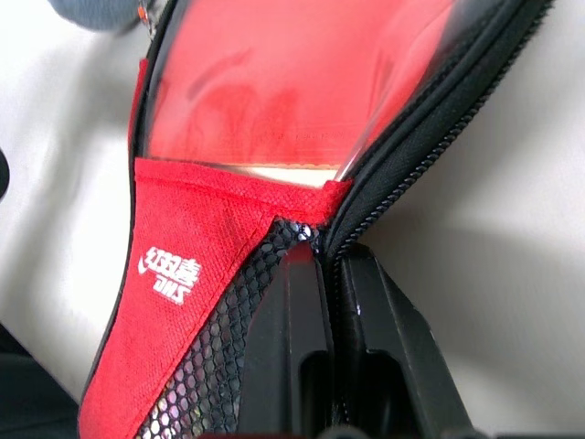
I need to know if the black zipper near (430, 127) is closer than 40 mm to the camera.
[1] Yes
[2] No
2
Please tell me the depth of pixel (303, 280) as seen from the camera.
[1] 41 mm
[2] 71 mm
2
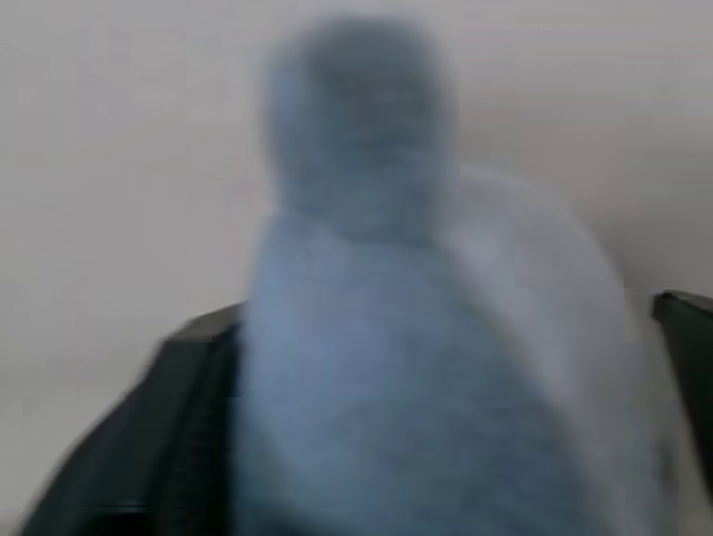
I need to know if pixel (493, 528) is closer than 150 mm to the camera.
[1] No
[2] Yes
2
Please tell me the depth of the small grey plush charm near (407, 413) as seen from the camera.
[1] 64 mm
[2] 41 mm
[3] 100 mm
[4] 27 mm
1
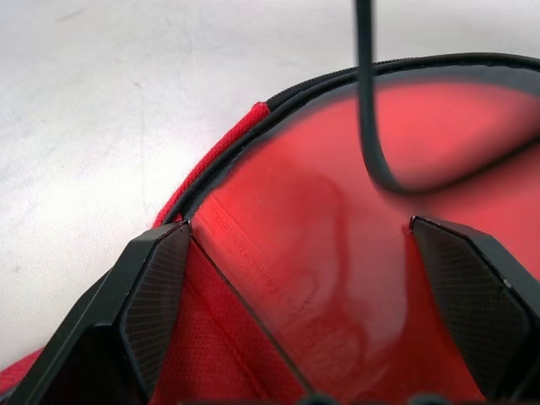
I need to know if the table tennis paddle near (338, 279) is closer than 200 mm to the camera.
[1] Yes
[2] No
1
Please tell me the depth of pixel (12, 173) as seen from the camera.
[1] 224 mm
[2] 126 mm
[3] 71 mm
2
